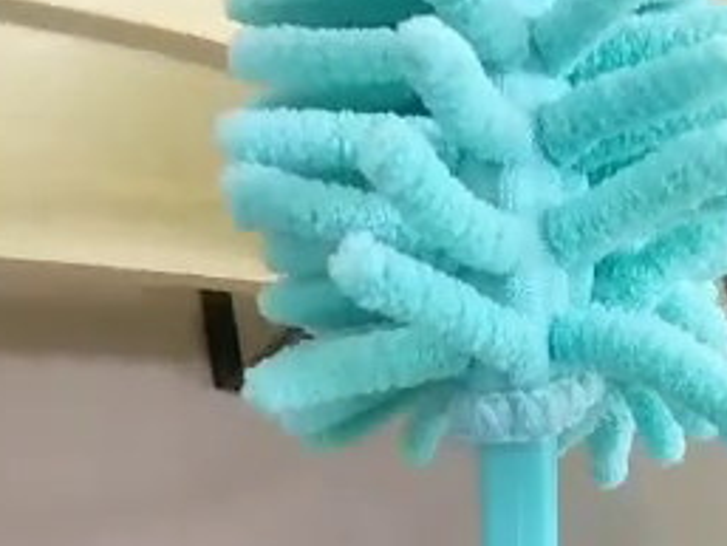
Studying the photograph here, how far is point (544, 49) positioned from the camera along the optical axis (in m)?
0.13

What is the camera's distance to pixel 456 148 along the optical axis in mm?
124

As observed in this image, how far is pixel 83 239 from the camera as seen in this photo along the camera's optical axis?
0.57 metres

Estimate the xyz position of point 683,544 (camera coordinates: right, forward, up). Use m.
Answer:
(0.341, 1.035, -0.289)

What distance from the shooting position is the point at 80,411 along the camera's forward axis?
27.40 inches

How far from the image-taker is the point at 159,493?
0.70 meters

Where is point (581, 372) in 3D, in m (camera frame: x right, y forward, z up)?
(0.027, 0.126, -0.012)

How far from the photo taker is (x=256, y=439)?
78.1 centimetres

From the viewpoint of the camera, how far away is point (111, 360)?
0.73 m

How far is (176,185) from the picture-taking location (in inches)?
25.12

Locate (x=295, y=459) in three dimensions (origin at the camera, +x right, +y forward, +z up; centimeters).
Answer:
(-5.4, 79.3, -14.5)

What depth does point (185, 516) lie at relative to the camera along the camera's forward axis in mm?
706
